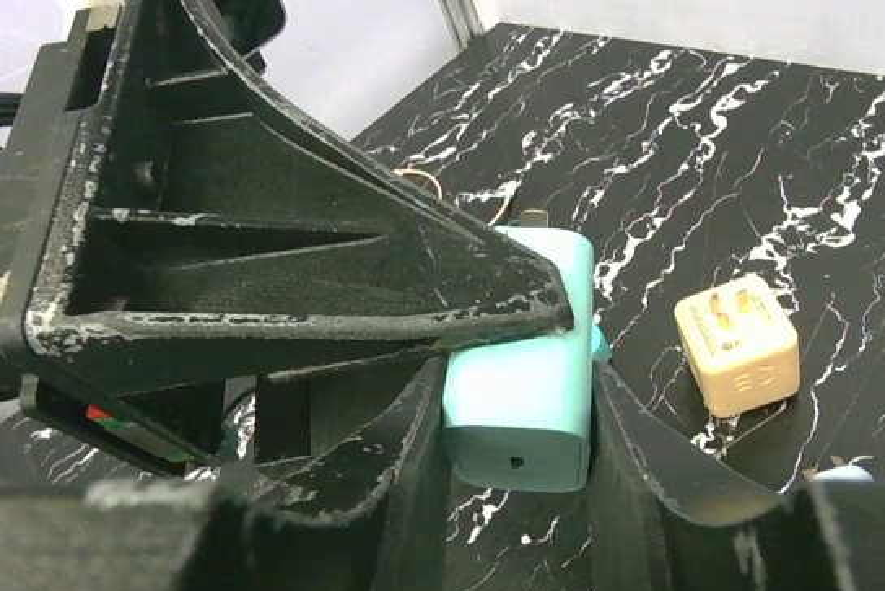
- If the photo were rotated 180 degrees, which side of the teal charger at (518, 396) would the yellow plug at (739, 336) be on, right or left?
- left
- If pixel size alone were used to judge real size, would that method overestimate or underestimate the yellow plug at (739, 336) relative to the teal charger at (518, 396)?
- underestimate
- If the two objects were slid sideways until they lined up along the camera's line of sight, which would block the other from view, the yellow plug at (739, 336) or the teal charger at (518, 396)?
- the teal charger
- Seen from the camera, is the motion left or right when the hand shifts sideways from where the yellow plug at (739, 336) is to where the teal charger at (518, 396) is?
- left
